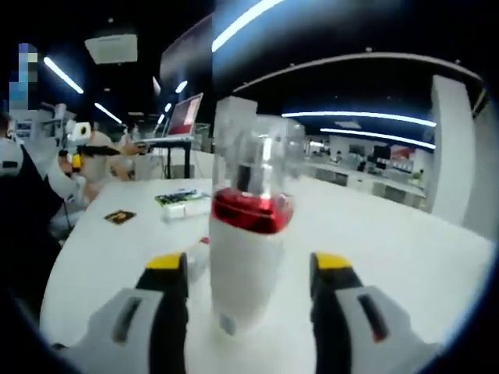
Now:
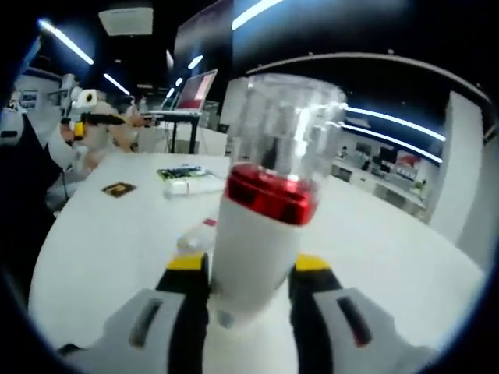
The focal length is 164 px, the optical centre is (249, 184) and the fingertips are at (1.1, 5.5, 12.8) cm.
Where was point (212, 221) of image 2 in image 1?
[207, 239]
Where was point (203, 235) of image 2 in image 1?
[200, 252]
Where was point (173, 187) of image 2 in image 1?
[171, 211]
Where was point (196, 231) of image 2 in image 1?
[194, 250]
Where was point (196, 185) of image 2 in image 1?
[193, 207]
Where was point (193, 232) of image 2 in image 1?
[191, 251]
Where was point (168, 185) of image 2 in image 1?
[165, 210]
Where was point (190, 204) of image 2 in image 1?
[188, 226]
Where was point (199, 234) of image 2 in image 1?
[196, 251]
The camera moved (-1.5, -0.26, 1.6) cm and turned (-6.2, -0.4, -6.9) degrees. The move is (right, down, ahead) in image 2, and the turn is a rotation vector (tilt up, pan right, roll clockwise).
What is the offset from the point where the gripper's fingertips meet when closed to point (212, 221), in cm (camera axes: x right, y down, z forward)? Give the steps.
Same point in image 1: (207, 239)
Lens distortion: small
With the camera's turn undone = (207, 239) rotated by (6.2, 0.4, 6.9) degrees = (204, 215)
Disparity in x = 204 - 212 = -8 px, too small to triangulate
Depth: about 19.7 cm
Right of the camera: about -4.6 cm
Down from the camera: about 4.6 cm
Offset = (right, down, depth) - fingertips = (-4.6, 4.6, 19.7) - (1.1, 5.5, 12.8) = (-5.7, -0.9, 6.9) cm
Would closing now pinch that exact spot? no
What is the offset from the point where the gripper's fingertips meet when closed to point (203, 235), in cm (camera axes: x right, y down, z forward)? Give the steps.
Same point in image 1: (200, 252)
Lens distortion: small
With the camera's turn undone = (200, 252) rotated by (6.2, 0.4, 6.9) degrees = (196, 226)
Disparity in y = 226 - 235 = -9 px, too small to triangulate
Depth: about 16.9 cm
Right of the camera: about -5.0 cm
Down from the camera: about 5.6 cm
Offset = (right, down, depth) - fingertips = (-5.0, 5.6, 16.9) - (1.1, 5.5, 12.8) = (-6.1, 0.1, 4.1) cm
Would closing now pinch that exact spot? no
